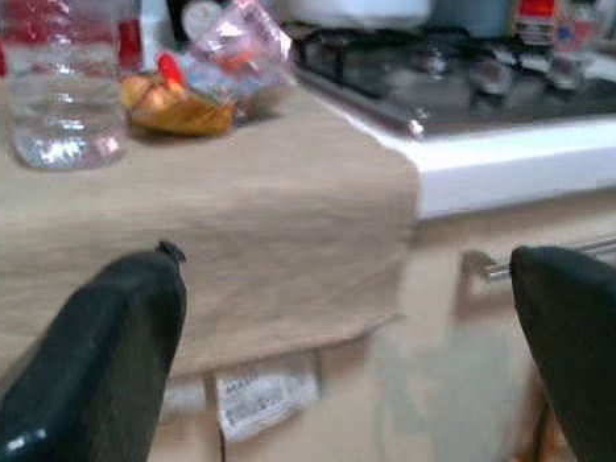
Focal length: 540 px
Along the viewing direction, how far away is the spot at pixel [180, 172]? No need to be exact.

29 cm.

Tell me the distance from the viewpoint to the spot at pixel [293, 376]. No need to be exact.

35 cm.

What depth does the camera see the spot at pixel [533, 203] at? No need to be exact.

37 cm.

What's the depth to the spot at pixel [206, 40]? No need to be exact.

36 cm.

